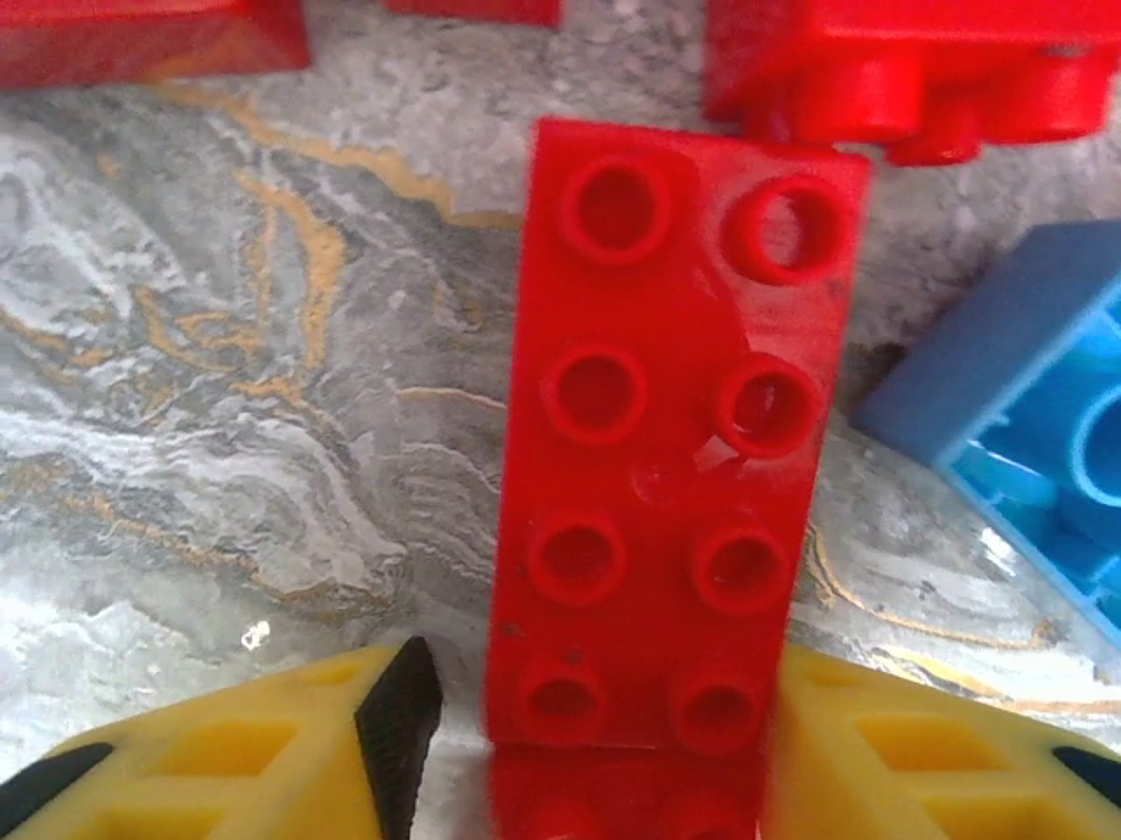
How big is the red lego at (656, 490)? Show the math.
Physical size ≈ 6.2 cm
Endpoints: (622, 747), (705, 136)
Size in the image = √((705 − 622)² + (747 − 136)²) = 617 px
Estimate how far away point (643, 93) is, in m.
0.08
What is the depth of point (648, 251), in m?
0.06
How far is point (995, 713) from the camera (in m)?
0.07
